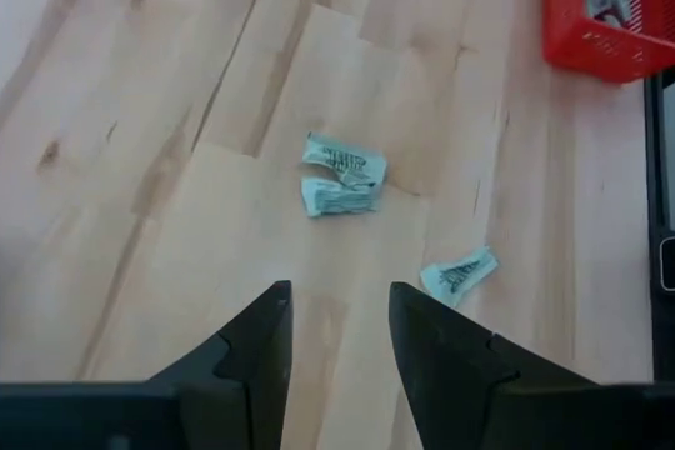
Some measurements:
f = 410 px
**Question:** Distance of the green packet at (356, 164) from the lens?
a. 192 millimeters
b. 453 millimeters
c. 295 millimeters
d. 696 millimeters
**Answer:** c. 295 millimeters

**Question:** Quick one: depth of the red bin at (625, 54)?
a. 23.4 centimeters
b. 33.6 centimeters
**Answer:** b. 33.6 centimeters

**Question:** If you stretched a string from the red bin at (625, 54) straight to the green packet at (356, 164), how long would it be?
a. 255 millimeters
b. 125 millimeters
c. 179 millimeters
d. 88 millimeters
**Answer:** a. 255 millimeters

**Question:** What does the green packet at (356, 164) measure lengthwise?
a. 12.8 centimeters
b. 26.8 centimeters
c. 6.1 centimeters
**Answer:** c. 6.1 centimeters

